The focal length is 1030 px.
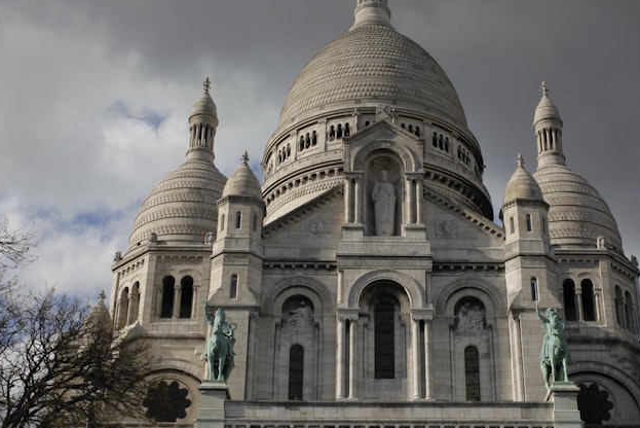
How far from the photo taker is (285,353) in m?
39.7

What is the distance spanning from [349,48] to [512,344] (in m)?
27.7

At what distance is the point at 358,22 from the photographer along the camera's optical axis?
69242mm

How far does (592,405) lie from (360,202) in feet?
53.4

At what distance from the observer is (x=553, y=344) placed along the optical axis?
35159 mm

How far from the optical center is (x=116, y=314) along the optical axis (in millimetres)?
52623

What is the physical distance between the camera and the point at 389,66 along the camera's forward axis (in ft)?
195

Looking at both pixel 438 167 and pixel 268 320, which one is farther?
pixel 438 167

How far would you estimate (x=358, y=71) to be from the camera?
59.2 meters

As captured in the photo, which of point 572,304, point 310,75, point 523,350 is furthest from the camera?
point 310,75

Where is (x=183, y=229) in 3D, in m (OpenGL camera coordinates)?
(-7.13, -0.84, -54.33)

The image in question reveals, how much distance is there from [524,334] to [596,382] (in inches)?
492

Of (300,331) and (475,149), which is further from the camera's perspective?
(475,149)

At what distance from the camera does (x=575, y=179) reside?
57791mm

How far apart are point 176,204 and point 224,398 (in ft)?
75.2

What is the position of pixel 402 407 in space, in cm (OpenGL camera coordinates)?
(271, -639, -3359)

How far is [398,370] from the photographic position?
38823 millimetres

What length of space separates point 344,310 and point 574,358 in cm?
1568

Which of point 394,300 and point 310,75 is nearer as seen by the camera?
point 394,300

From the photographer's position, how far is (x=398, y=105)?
56.6 metres

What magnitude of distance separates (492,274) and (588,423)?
1125 cm

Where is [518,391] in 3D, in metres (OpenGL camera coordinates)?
(7.38, -6.60, -37.67)

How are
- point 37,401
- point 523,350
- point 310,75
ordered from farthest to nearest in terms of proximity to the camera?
point 310,75 > point 523,350 > point 37,401
